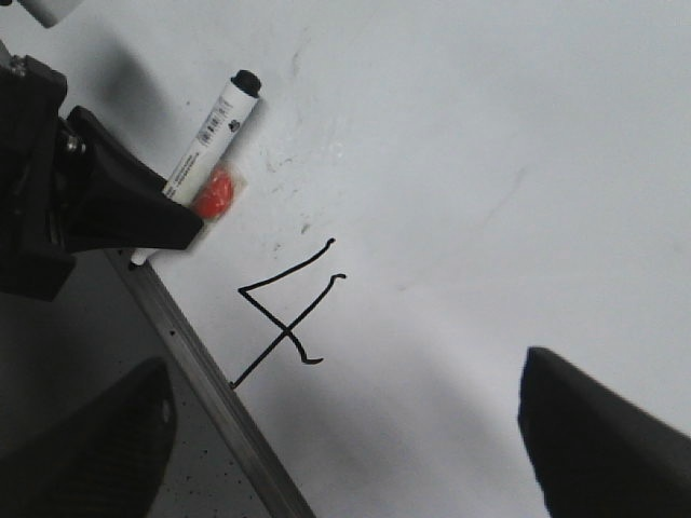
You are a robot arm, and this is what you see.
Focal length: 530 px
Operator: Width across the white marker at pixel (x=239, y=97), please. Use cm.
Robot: 1.5 centimeters
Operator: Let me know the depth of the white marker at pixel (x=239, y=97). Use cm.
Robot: 25.6 centimeters
